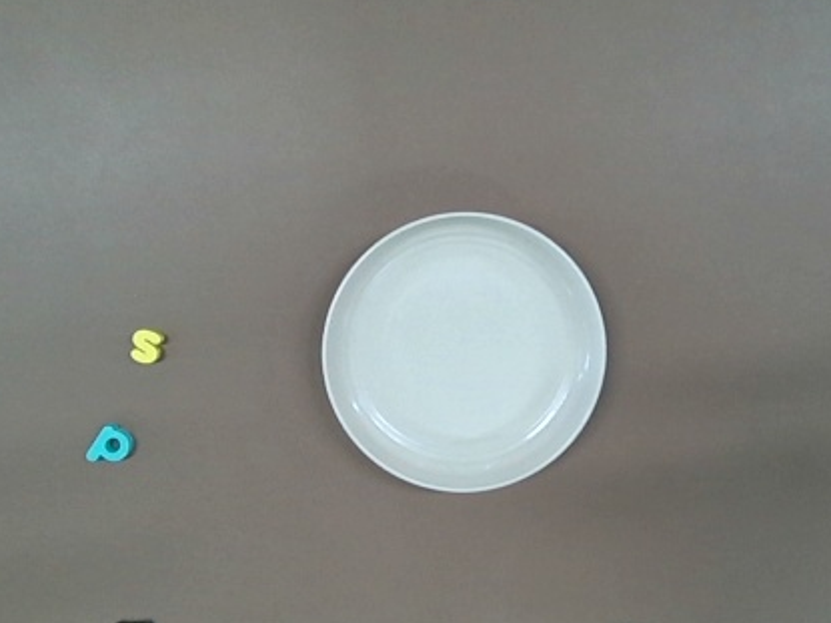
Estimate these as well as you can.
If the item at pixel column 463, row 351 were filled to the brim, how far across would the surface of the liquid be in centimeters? 18.6cm
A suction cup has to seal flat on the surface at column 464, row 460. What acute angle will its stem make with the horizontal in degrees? 68°
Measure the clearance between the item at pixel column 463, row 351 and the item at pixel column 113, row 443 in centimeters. 14.9cm
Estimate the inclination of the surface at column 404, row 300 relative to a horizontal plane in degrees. 3°
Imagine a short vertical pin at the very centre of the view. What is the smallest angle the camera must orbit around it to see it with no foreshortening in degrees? 84°
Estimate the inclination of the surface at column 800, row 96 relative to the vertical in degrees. 90°
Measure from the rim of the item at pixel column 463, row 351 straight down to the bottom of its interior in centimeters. 1.5cm
